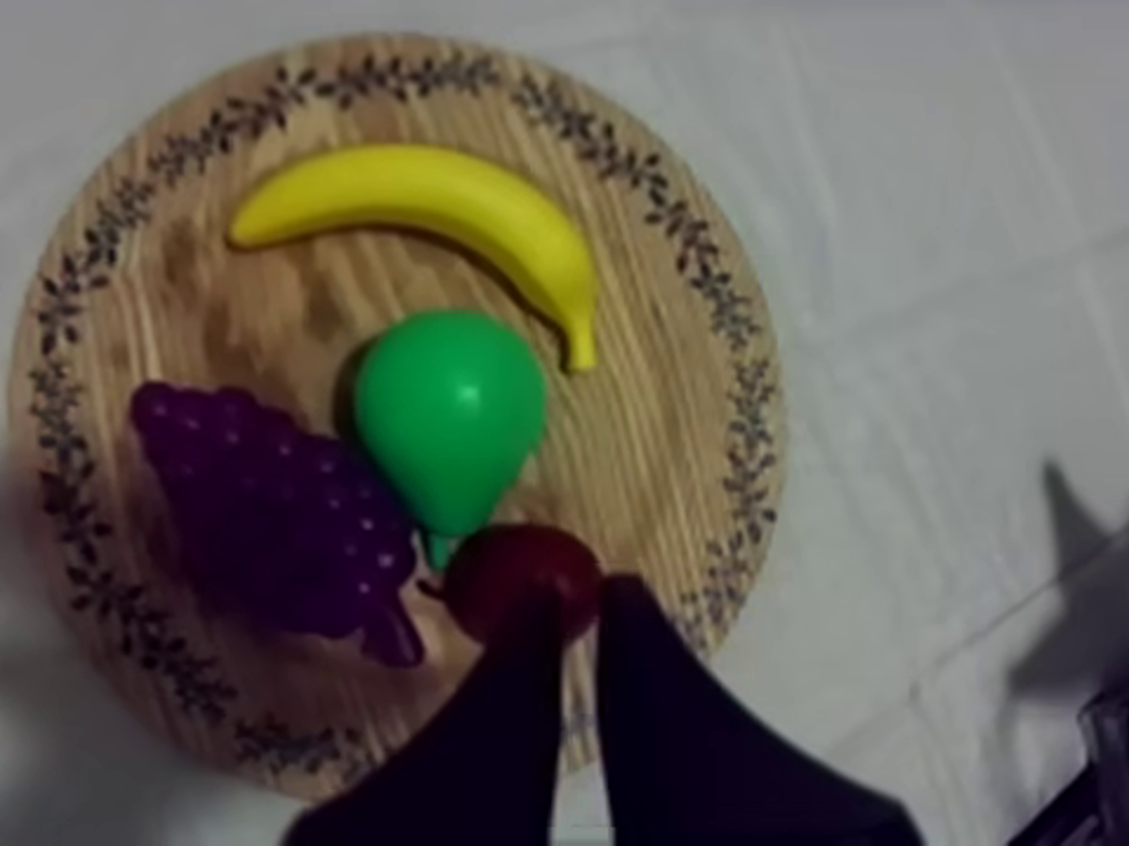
Edge to edge, how wide is the pear (centimetres)?
6.7
Give the depth of the board relative to the camera. (in centimetres)
39.6
Give me the depth of the pear. (in centimetres)
31.4
